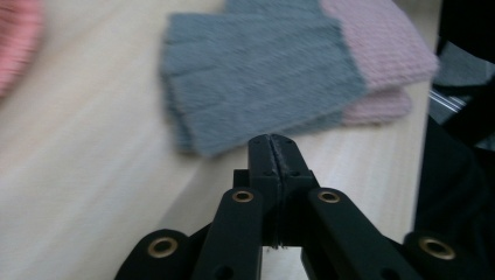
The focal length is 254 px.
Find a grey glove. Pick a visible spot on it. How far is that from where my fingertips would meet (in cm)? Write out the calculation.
Where the fingertips would meet: at (269, 157), depth: about 11.4 cm
Grey glove: at (257, 88), depth: about 14.6 cm
Forward = object depth - fingertip depth = 14.6 - 11.4 = 3.2 cm
Right of the fingertips: about -0.4 cm
Down from the fingertips: about -3.8 cm
Total distance = sqrt(forward^2 + right^2 + down^2) = sqrt(3.2^2 + (-0.4)^2 + (-3.8)^2) = 5.0 cm
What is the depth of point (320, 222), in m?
0.06
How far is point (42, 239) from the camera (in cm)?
10.3
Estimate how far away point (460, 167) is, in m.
0.30
